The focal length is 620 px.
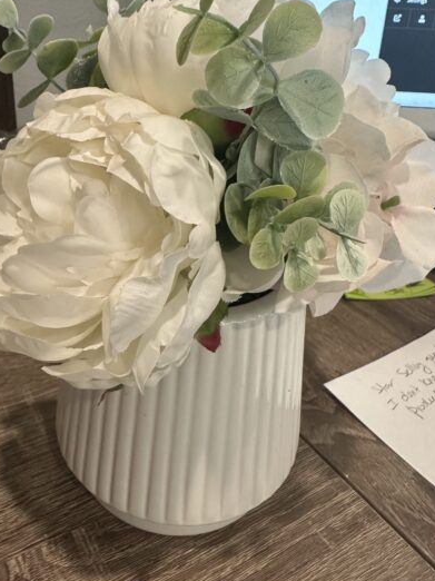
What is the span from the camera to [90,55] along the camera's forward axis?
35 centimetres

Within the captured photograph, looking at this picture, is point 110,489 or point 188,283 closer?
point 188,283

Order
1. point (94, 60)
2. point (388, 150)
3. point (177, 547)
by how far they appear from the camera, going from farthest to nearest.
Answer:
point (177, 547) → point (94, 60) → point (388, 150)

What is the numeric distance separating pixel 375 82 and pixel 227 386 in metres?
0.18

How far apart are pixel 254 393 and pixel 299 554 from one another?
128 millimetres

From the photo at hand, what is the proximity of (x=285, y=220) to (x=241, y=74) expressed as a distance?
6 centimetres

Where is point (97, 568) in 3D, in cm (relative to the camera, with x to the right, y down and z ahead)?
(-8, 17, 40)

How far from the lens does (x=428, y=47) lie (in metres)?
0.71

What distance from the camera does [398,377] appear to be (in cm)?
60

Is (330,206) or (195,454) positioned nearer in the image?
(330,206)

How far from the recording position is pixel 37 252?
0.84ft

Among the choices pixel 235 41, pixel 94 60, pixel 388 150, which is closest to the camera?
pixel 235 41

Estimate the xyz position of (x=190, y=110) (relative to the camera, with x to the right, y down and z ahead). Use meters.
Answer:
(-0.01, -0.08, 0.29)

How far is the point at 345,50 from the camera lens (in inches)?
10.7

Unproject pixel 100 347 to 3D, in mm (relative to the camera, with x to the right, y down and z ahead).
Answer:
(-51, 25, 270)

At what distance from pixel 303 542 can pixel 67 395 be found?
0.62 feet

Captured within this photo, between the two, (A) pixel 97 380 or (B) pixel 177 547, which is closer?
(A) pixel 97 380

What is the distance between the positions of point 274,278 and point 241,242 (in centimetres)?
3

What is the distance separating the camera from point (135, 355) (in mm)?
263

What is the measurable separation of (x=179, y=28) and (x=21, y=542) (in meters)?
0.33

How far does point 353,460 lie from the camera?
50 centimetres

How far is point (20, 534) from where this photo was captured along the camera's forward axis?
412mm

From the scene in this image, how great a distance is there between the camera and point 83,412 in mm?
394
